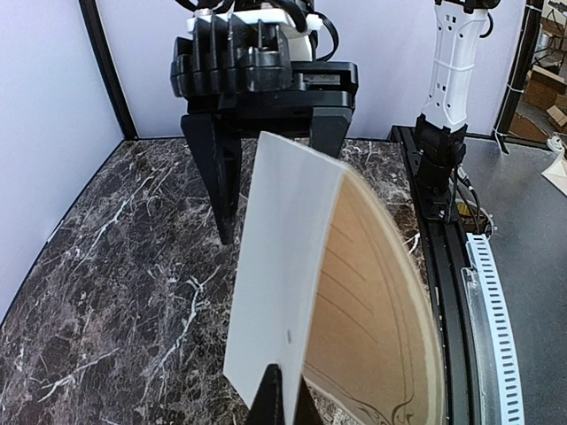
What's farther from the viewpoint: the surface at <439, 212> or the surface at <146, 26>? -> surface at <146, 26>
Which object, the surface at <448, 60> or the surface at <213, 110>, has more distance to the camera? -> surface at <448, 60>
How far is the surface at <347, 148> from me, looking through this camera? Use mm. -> 632
